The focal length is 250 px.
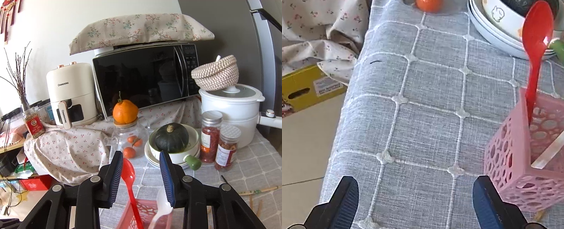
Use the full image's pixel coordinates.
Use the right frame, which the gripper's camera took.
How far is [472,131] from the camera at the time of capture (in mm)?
278

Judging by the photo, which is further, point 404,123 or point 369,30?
point 369,30

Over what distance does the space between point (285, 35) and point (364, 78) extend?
27.6cm

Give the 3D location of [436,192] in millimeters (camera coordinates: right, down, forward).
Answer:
(13, 76, 236)

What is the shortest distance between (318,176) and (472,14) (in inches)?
18.13

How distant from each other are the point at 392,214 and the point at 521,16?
29.0cm

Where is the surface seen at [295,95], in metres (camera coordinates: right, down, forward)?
(-0.308, -0.046, 0.551)

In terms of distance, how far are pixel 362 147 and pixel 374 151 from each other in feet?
0.042

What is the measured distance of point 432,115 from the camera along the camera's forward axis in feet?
0.916

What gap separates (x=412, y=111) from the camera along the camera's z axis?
0.912 ft

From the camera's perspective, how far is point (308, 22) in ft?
1.511

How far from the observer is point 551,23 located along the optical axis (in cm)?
16.3

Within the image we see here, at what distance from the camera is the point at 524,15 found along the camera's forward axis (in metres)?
0.314

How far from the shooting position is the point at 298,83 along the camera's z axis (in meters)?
0.529

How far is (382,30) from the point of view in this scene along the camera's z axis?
0.349m

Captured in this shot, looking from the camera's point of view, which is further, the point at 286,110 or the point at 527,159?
the point at 286,110

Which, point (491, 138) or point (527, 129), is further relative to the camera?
point (491, 138)
